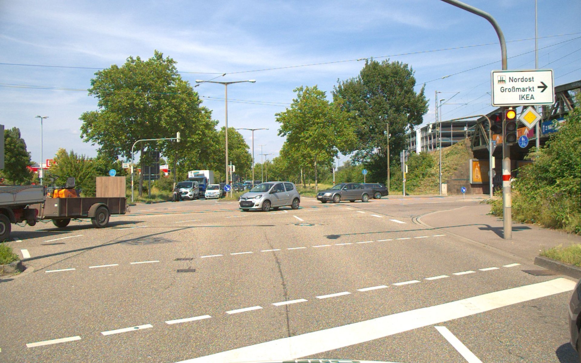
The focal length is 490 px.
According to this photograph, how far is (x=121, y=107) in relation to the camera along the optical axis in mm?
45407

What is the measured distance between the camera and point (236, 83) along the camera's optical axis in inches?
1737

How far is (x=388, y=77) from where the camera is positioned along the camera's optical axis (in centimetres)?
6383

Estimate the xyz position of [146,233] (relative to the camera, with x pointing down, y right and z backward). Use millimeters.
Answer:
(1511, -4351, -14237)

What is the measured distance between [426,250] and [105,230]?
9716 millimetres

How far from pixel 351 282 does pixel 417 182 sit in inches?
2074

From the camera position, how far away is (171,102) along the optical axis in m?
49.5

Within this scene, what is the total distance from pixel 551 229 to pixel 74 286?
13037mm

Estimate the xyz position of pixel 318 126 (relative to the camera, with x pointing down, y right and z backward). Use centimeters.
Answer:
(-566, 261, -5568)

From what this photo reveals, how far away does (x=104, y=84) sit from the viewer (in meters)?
44.6

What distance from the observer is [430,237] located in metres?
13.0

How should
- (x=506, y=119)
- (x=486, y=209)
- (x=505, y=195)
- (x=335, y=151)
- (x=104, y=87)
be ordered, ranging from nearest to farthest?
(x=505, y=195) < (x=486, y=209) < (x=104, y=87) < (x=506, y=119) < (x=335, y=151)

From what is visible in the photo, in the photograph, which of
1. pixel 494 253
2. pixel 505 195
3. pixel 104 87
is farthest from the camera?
pixel 104 87

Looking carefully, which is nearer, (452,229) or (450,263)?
(450,263)

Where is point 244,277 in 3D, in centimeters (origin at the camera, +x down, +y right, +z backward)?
(147, -79, -764)

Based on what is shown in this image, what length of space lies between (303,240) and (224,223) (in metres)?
5.83

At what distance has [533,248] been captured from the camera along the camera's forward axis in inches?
421

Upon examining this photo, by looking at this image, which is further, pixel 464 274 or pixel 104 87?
pixel 104 87

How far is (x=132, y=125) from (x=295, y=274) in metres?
41.5

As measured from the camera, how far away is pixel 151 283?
7193 mm

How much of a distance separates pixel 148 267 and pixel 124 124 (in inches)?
1546

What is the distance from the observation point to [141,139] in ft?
158

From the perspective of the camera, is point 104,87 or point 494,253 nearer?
point 494,253
